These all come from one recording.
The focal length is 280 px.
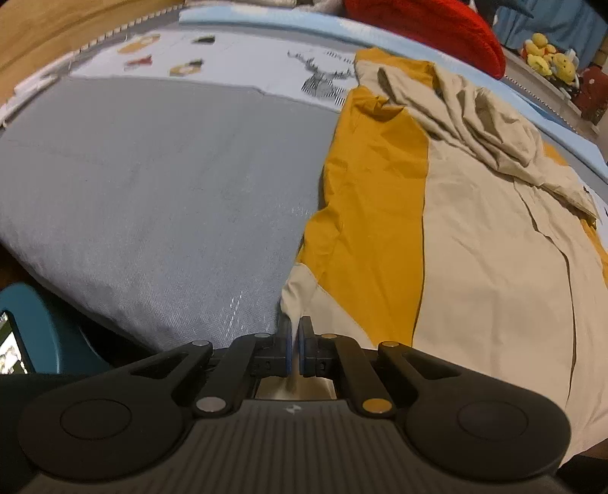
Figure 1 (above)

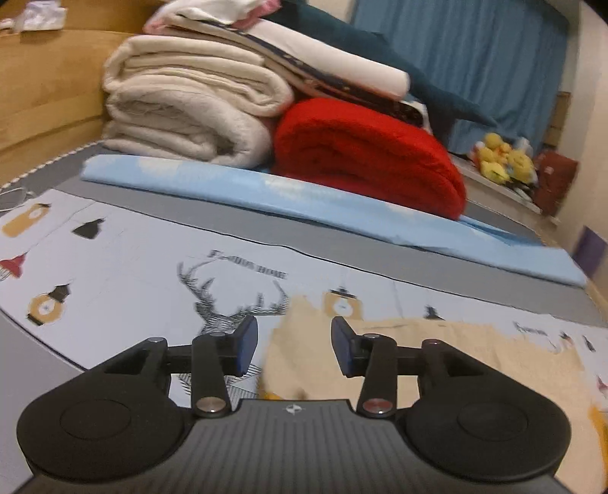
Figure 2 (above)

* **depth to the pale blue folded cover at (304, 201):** 24.6 inches
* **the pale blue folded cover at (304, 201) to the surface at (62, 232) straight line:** 19.9 inches
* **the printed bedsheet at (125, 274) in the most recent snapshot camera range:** 13.8 inches
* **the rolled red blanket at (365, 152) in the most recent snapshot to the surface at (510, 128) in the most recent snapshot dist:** 70.6 inches
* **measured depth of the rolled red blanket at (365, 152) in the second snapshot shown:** 25.6 inches
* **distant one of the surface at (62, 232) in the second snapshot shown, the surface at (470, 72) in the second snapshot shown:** the surface at (470, 72) in the second snapshot shown
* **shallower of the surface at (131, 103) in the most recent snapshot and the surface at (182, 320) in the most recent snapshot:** the surface at (182, 320) in the most recent snapshot
